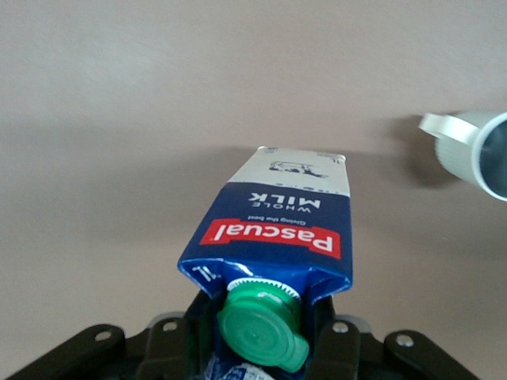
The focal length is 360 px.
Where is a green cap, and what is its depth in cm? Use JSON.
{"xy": [258, 318], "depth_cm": 12.8}
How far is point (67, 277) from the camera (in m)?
0.450
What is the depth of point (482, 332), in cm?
45.4
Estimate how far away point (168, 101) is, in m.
0.402
